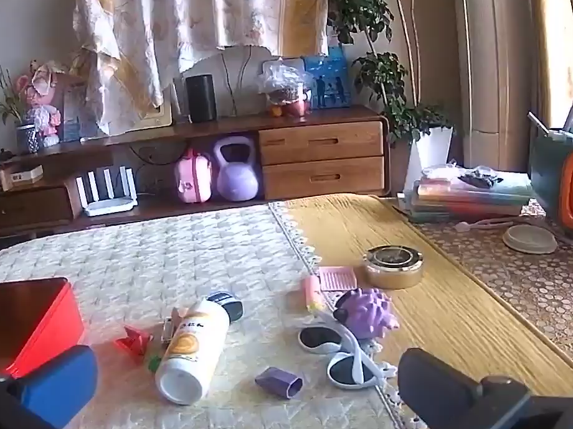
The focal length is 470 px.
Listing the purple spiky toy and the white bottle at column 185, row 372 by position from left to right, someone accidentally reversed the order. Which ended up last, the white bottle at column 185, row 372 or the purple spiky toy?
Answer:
The white bottle.
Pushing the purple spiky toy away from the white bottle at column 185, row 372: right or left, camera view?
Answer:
Right.
